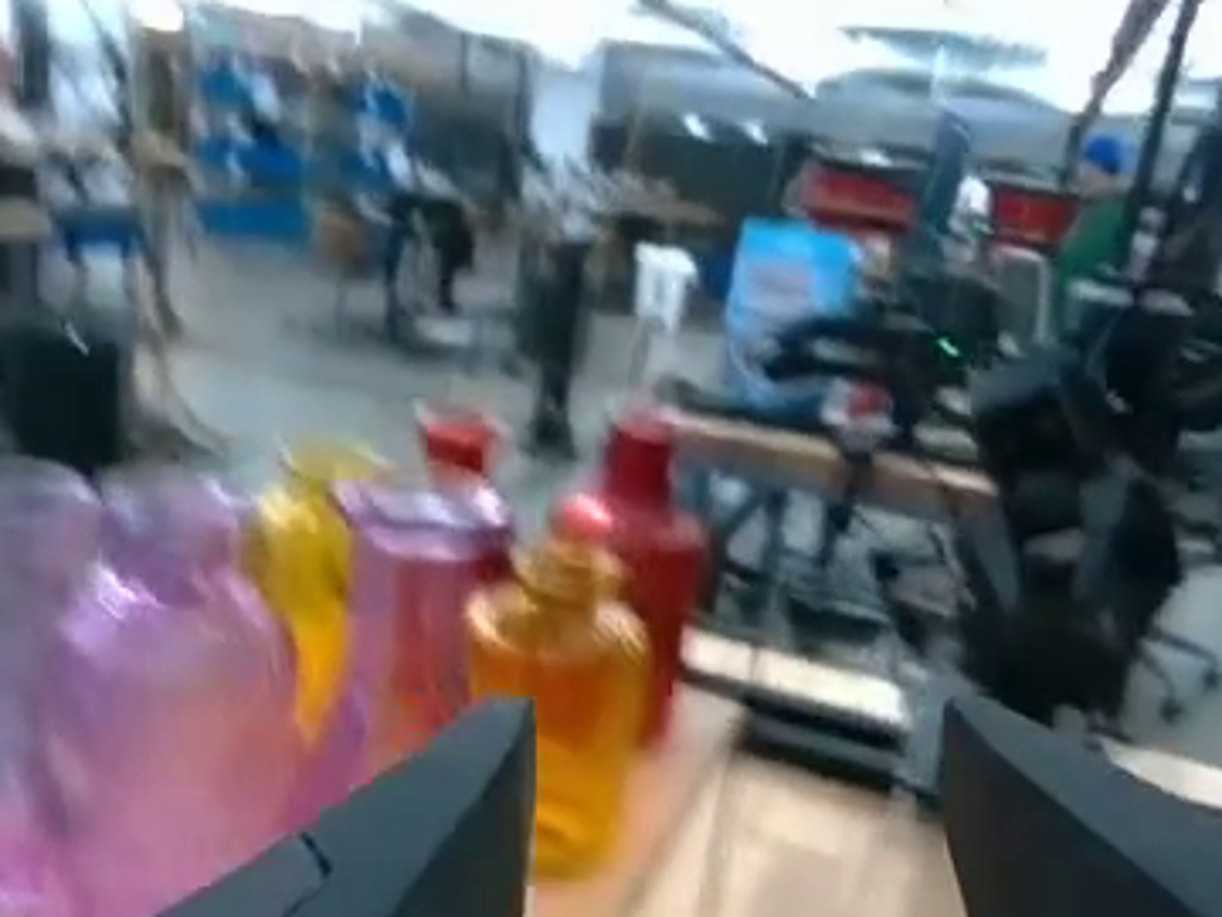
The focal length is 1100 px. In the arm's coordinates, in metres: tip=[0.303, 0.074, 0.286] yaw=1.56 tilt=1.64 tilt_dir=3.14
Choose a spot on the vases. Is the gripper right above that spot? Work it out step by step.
Vases: pixel (205, 684)
Going straight down, the gripper lands: below the image
Gap right in the image ≈ -0.101 m
Gap up in the image ≈ 0.123 m
Image right, in the arm's axes = (cos(yaw), sin(yaw)) = (cos(1.56), sin(1.56)) = (0.011, 1.000)
Image up, in the arm's axes = (-sin(yaw), cos(yaw)) = (-1.000, 0.011)
Move = gap right * image right + gap up * image up = -0.101 * (0.011, 1.000) + 0.123 * (-1.000, 0.011) = (-0.124, -0.100) m
Target = tip + move = (0.303, 0.074) + (-0.124, -0.100) = (0.179, -0.026) m
Distance to move = sqrt((-0.124)^2 + (-0.100)^2) = 0.159 m
Lined up (within 0.02 m)? 0.159 >= 0.02, so no
